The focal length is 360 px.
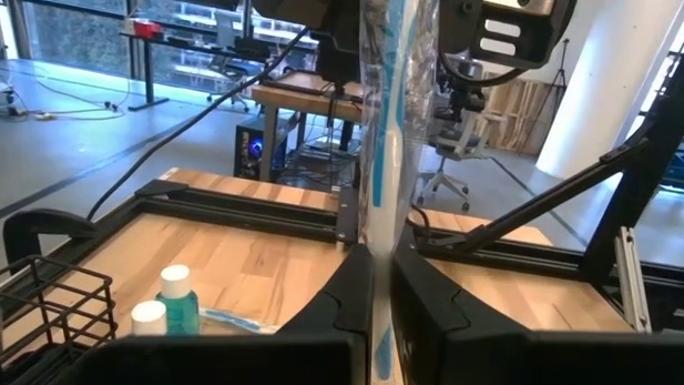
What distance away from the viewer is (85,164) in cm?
257.0

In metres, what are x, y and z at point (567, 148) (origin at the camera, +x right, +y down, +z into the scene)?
(2.549, -0.501, 3.987)

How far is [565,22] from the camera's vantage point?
165 millimetres

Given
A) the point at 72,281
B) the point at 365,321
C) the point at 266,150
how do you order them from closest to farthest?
the point at 365,321 → the point at 72,281 → the point at 266,150

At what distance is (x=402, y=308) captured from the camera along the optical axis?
0.081 meters

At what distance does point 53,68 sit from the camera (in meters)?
4.408

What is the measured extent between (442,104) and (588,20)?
151.72 inches

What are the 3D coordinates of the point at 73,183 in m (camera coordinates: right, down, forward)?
(-1.717, -0.056, 2.311)

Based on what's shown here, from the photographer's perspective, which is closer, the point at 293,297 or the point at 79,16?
the point at 293,297

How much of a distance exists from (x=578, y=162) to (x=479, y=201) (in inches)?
65.94

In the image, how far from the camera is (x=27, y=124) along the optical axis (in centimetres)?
308.3

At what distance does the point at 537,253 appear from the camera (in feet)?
1.959

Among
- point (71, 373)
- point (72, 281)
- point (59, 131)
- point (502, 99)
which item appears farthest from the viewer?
point (502, 99)

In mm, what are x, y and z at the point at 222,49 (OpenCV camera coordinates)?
(-1276, -1525, 3857)

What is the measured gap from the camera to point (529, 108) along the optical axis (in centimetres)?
487.2

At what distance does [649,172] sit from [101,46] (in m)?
5.259

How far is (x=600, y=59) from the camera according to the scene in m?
3.672

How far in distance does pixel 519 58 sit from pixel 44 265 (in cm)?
49.0

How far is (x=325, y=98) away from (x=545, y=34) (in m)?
1.690

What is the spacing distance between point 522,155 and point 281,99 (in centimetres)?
437.9

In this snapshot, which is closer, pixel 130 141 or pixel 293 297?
pixel 293 297

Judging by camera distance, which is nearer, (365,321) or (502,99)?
(365,321)

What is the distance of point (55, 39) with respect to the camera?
426.6 cm
